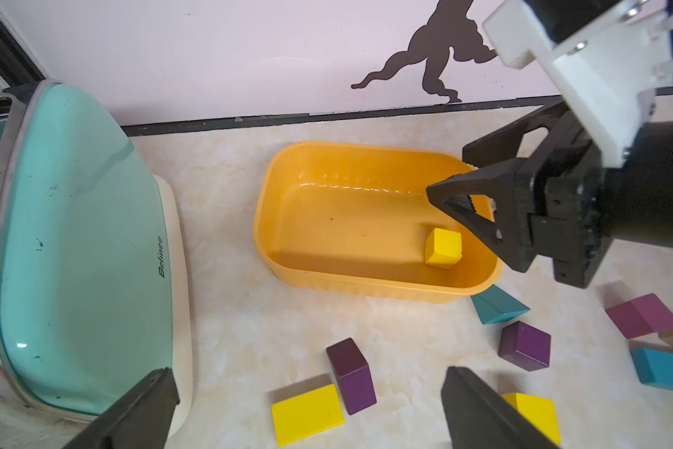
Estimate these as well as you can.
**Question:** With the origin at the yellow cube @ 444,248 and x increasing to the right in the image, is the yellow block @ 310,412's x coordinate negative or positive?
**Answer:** negative

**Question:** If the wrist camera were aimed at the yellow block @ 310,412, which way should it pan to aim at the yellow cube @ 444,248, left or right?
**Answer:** right

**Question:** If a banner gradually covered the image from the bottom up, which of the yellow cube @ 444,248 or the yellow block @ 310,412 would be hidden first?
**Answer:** the yellow block

